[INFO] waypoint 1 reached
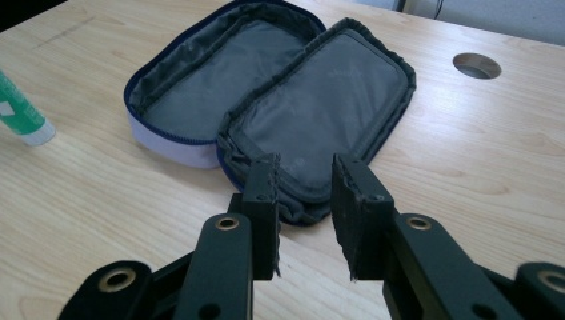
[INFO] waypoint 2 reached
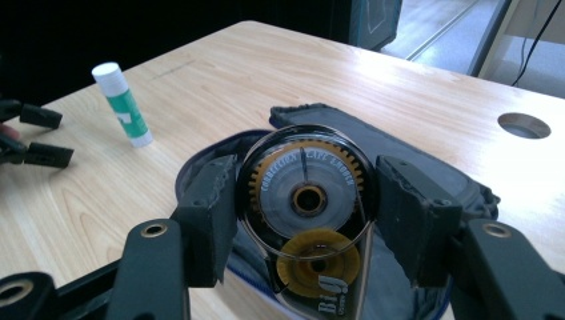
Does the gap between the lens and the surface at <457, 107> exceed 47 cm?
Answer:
no
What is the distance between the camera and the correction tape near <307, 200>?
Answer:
9.0 cm
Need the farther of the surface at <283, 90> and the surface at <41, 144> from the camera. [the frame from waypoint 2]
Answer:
the surface at <283, 90>
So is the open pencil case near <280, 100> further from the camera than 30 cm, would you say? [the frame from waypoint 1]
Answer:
no
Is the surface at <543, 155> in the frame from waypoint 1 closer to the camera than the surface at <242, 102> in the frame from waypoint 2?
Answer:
yes
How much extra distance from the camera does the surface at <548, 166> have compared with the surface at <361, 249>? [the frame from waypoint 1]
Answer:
15.9 cm
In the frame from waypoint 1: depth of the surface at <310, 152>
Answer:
21.1 cm
